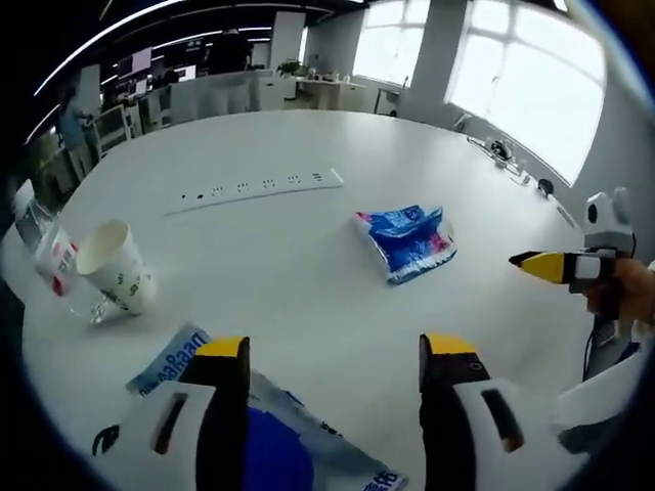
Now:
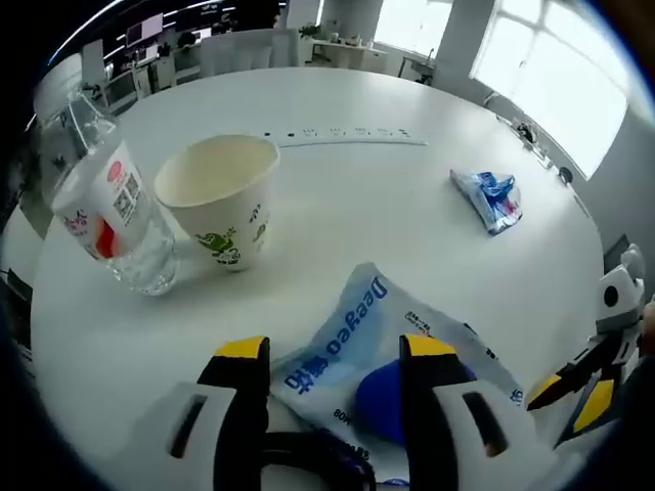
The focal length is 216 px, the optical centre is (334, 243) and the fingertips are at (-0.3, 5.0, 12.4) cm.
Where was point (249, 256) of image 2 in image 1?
[135, 305]
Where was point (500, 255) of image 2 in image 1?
[402, 308]
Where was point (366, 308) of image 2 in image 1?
[188, 355]
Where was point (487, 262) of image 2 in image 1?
[373, 319]
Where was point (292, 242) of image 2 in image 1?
[168, 297]
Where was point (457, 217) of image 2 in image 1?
[351, 267]
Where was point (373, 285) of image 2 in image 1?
[193, 339]
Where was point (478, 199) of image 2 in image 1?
[373, 245]
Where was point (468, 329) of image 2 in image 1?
[291, 398]
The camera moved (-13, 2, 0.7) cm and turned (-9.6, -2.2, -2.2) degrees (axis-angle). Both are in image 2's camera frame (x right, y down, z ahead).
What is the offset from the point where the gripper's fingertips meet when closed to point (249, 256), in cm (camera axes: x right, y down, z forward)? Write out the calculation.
Match in image 1: (135, 305)
Lens distortion: too large to triangulate
Depth ≈ 14.2 cm
Right of the camera ≈ -6.0 cm
Down from the camera ≈ 0.9 cm
From the fingertips = (right, down, depth) − fingertips = (-6.0, 0.9, 14.2) − (-0.3, 5.0, 12.4) = (-5.7, -4.1, 1.8) cm
Between the fingers? no
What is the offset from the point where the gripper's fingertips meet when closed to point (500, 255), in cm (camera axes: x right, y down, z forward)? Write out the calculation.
Match in image 1: (402, 308)
Lens distortion: too large to triangulate
Depth ≈ 21.0 cm
Right of the camera ≈ 20.6 cm
Down from the camera ≈ 1.4 cm
From the fingertips = (right, down, depth) − fingertips = (20.6, 1.4, 21.0) − (-0.3, 5.0, 12.4) = (20.9, -3.6, 8.6) cm
Between the fingers? no
